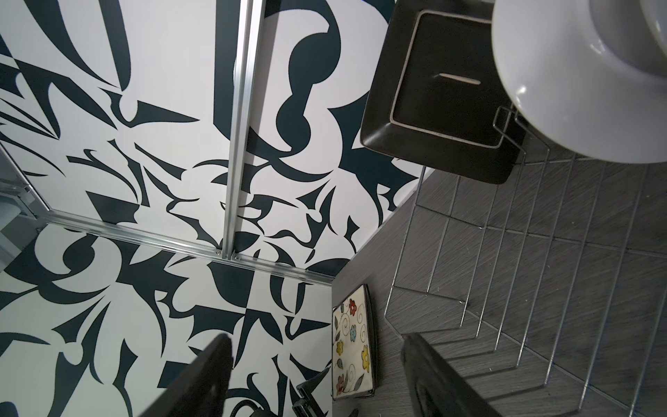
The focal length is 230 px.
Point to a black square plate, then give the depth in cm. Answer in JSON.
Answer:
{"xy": [444, 90], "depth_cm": 29.5}

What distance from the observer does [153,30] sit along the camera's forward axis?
14.68 inches

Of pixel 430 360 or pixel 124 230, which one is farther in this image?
pixel 124 230

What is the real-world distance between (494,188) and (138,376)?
0.88 metres

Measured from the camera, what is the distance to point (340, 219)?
0.69 metres

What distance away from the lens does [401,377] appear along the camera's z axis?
43.2 centimetres

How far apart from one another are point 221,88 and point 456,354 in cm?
57.1

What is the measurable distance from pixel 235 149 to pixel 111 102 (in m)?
0.25

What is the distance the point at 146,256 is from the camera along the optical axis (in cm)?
76.4

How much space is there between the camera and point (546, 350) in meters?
0.25

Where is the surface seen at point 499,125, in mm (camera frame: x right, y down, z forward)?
(223, -98, 286)

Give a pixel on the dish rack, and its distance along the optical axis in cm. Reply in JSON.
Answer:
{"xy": [541, 253], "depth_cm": 27.2}

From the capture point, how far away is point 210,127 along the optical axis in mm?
493

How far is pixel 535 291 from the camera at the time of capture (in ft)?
0.87

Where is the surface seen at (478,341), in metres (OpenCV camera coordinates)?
(0.218, 0.165, 0.316)

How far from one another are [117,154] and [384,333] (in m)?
0.73

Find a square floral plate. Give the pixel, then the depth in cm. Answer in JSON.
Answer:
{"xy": [352, 346], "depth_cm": 58.3}

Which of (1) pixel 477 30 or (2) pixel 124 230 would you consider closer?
(1) pixel 477 30

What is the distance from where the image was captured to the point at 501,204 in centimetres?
33.2

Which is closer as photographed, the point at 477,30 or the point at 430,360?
the point at 430,360
